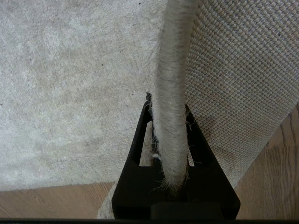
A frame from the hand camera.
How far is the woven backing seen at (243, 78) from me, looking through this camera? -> Around 0.243 m.
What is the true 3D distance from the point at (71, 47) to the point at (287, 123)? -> Around 0.323 m.
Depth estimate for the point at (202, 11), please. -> Around 0.201 m.
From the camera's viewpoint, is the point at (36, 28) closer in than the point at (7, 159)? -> Yes.
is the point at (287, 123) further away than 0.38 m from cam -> No.
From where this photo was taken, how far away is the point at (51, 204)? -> Around 0.514 m.
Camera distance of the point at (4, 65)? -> Around 0.298 m.
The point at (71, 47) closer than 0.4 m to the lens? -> Yes.
